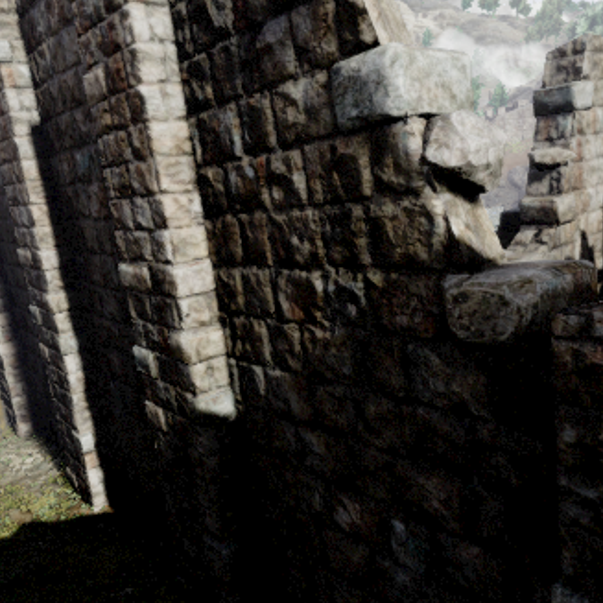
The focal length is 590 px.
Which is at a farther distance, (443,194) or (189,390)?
(189,390)

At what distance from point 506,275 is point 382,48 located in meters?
1.59

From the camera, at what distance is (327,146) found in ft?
14.1

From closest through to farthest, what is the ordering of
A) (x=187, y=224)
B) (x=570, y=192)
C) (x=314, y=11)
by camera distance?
(x=314, y=11) < (x=187, y=224) < (x=570, y=192)

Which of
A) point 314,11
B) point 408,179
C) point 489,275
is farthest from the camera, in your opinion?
point 314,11

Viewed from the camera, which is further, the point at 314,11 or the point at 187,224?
the point at 187,224

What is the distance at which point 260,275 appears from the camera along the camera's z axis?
207 inches

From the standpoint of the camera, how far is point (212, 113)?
5.30 metres

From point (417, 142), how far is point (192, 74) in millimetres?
2656

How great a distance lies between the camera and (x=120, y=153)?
6001mm

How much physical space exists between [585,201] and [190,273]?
8.66 meters

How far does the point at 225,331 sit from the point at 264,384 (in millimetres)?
726

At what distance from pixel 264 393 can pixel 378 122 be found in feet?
9.30

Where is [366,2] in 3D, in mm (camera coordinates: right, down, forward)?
(404, -1877, 3794)

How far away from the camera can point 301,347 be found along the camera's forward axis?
503 cm

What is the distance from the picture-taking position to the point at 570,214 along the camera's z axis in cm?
1087

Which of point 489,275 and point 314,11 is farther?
point 314,11

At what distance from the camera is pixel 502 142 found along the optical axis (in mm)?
3689

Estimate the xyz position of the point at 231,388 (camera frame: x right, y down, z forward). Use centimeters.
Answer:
(-73, 91, 610)

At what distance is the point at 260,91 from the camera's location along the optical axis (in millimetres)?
4731

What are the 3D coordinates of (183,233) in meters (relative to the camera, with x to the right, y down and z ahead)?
(-1.14, -0.65, 5.67)

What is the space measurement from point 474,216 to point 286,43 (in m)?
1.89

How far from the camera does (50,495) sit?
10.5m
